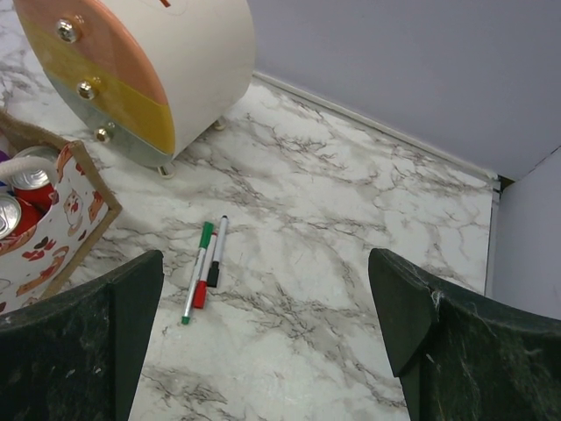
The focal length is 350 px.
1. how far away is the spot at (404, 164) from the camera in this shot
61.6 centimeters.
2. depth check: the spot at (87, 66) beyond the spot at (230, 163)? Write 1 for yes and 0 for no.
0
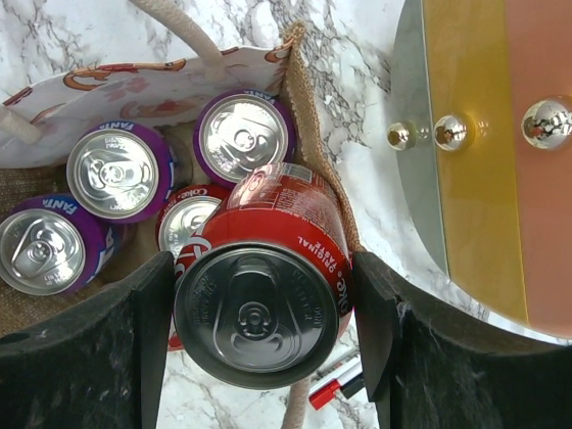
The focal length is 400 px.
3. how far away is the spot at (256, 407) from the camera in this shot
39.5 centimeters.
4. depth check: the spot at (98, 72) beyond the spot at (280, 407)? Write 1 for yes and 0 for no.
0
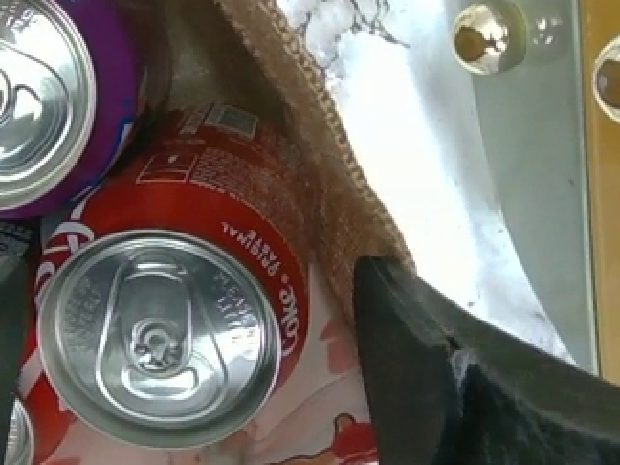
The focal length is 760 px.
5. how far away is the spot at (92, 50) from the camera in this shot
15.6 centimeters.
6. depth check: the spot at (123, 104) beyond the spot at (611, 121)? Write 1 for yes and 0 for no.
0
